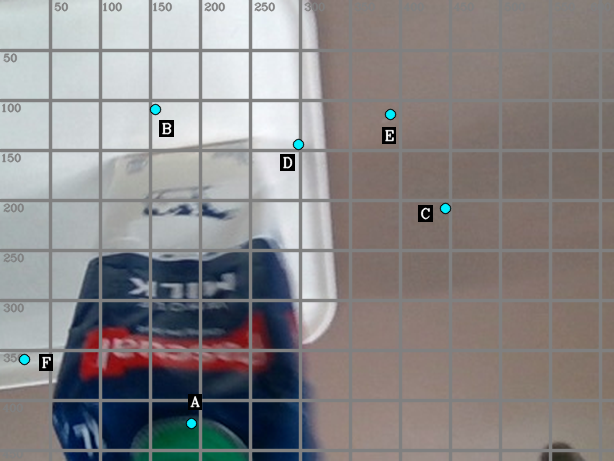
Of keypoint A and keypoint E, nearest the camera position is keypoint A.
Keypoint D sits 33.4 cm from the camera.
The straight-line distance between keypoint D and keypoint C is 9.7 cm.
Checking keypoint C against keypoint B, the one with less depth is keypoint B.
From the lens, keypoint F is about 38.1 cm away.
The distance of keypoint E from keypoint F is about 27.1 cm.
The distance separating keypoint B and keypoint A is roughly 20.1 cm.
